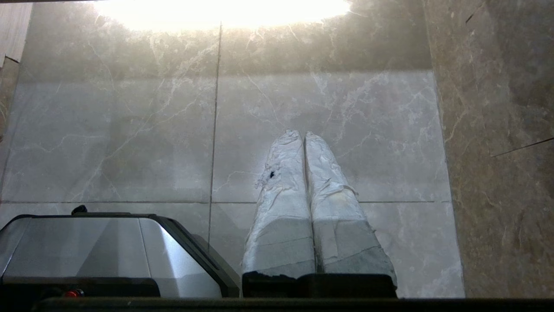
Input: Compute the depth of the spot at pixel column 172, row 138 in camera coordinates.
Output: The camera is separated from the spot at pixel column 172, row 138 by 0.64 metres.
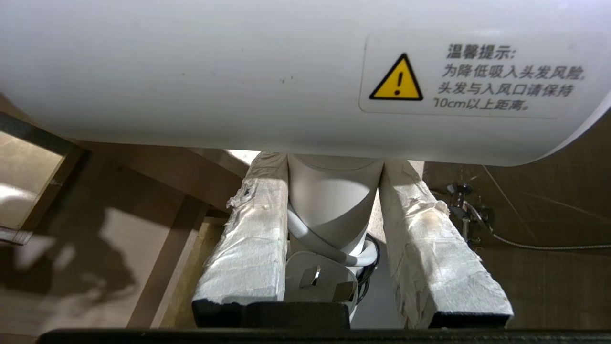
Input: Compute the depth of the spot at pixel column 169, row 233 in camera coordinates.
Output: The camera is separated from the spot at pixel column 169, row 233 by 0.70 metres.
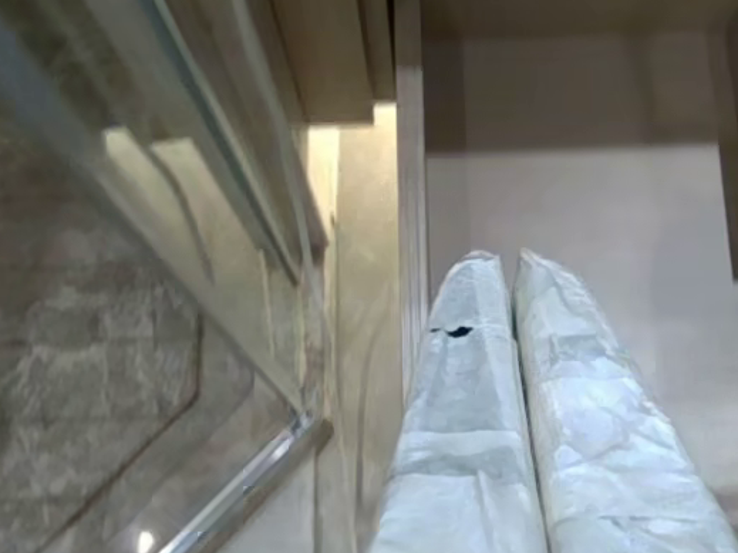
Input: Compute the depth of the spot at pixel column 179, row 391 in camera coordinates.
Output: The camera is separated from the spot at pixel column 179, row 391 by 0.84 metres.
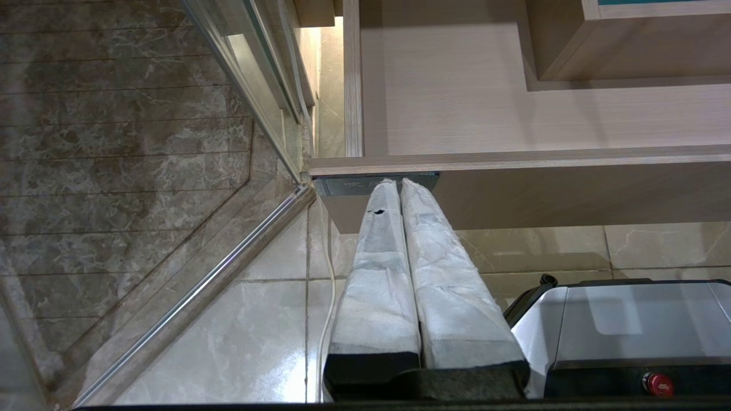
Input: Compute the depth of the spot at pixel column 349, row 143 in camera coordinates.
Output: The camera is separated from the spot at pixel column 349, row 143 by 0.35 metres.
